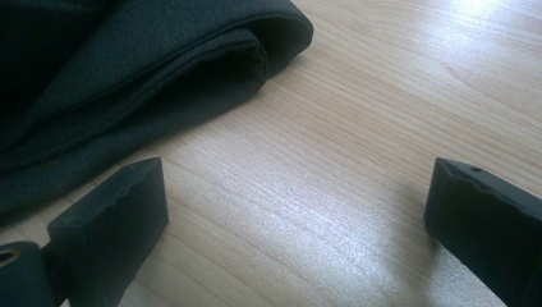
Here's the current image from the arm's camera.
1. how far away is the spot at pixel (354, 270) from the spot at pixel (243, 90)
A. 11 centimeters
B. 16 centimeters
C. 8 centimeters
C.
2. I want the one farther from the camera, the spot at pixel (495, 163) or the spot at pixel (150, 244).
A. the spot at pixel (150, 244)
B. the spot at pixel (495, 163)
B.
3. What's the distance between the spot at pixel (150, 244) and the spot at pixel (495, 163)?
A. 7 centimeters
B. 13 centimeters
B.
